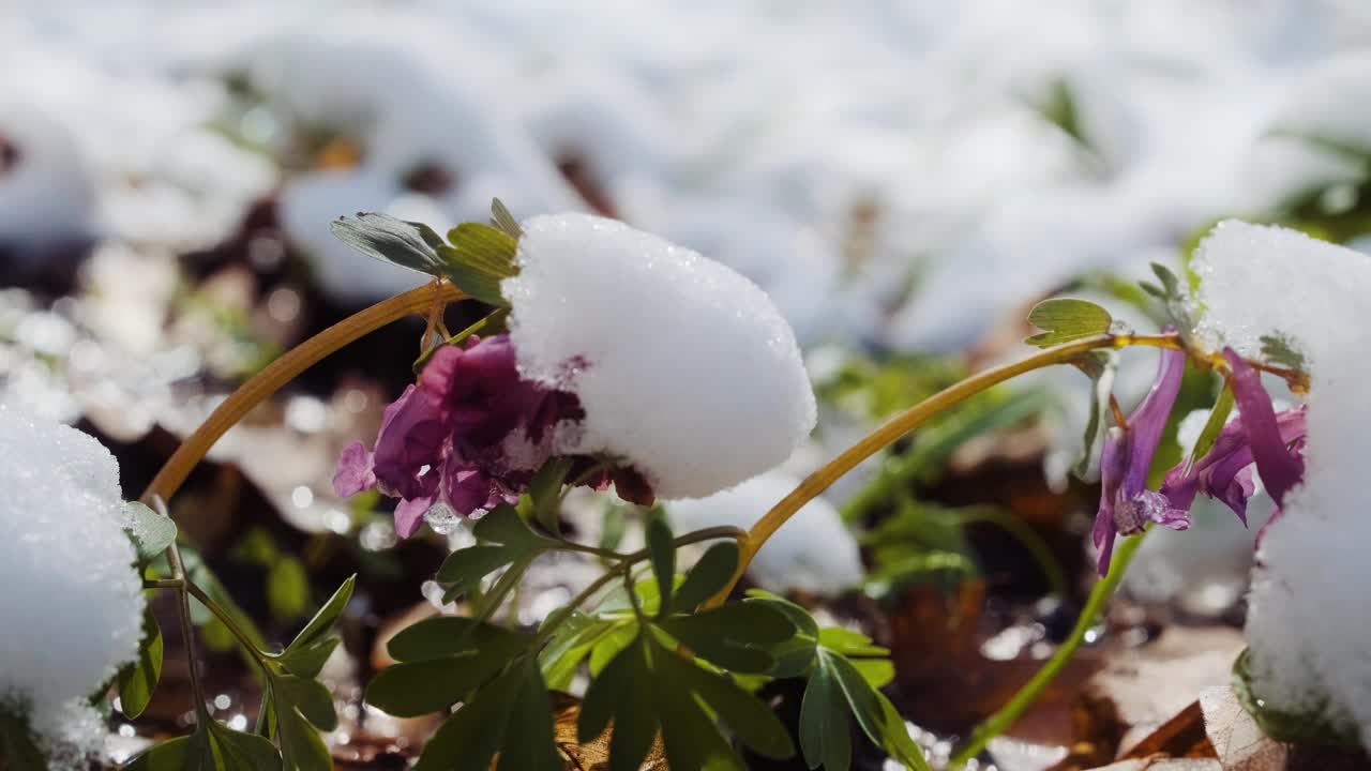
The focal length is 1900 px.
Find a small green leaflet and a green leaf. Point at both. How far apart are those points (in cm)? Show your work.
Small green leaflet: pixel (435, 254), depth ≈ 22.9 cm
Green leaf: pixel (435, 681), depth ≈ 22.0 cm
Gap in the image plane ≈ 5.0 cm
Depth gap = 22.9 − 22.0 = 0.9 cm
Distance = √(gap in the image plane² + depth gap²) = √(5.0² + 0.9²) = 5.1 cm
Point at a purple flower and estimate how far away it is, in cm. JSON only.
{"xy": [470, 437], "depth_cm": 22.0}
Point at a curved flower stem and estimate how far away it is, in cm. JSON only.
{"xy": [916, 421], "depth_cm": 24.1}
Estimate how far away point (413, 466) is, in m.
0.225
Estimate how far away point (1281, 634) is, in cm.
22.3
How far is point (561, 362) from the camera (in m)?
0.219
